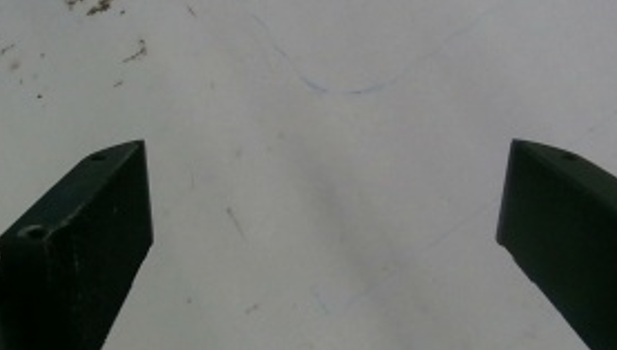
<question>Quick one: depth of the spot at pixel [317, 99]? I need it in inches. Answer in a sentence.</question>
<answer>The distance between the lens and the spot at pixel [317, 99] is 9.1 in.</answer>
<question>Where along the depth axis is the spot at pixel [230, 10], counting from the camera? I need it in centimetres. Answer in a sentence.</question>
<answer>The spot at pixel [230, 10] has a depth from the camera of 23.7 cm.</answer>
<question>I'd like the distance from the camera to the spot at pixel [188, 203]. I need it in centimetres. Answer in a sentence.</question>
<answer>From the lens, the spot at pixel [188, 203] is about 22.7 cm away.</answer>
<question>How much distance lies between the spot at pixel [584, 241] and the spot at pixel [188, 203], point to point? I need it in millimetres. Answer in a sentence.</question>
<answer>The estimated distance from the spot at pixel [188, 203] to the spot at pixel [584, 241] is 177 mm.</answer>
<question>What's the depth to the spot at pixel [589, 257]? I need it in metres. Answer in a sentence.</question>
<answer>The spot at pixel [589, 257] lies at roughly 0.082 m from the camera.</answer>
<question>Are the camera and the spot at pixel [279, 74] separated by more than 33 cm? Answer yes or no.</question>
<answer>No</answer>
